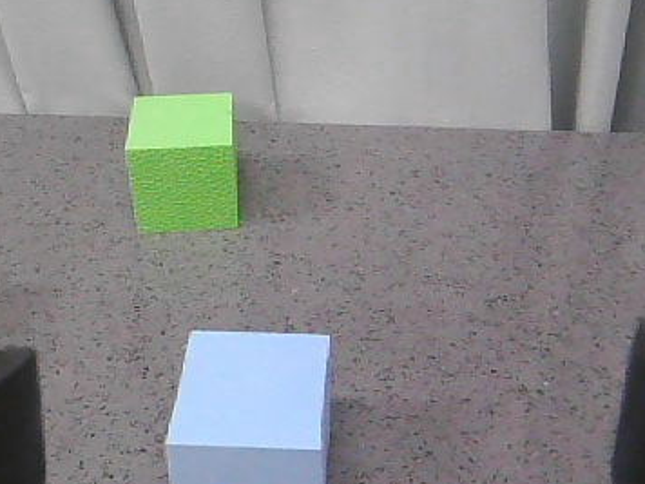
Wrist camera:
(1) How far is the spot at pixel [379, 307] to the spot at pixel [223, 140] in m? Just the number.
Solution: 0.130
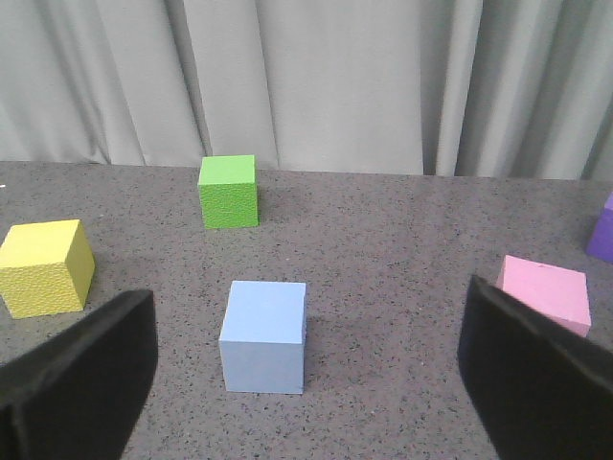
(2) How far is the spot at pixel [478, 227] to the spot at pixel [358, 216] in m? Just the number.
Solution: 0.137
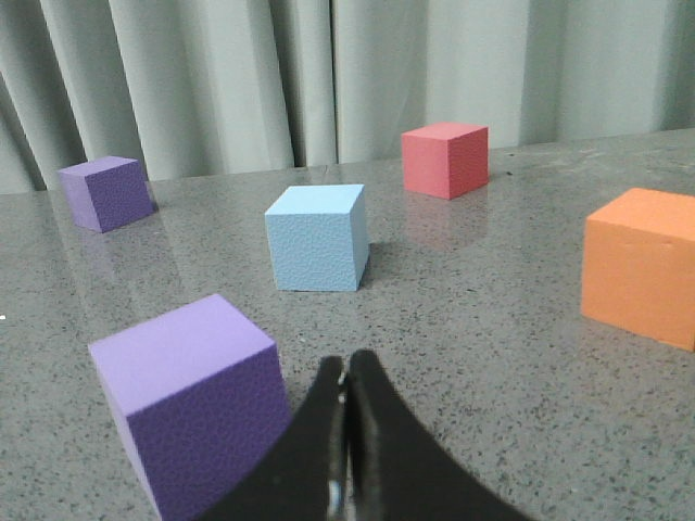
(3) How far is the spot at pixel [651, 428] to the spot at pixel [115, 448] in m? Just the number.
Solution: 0.244
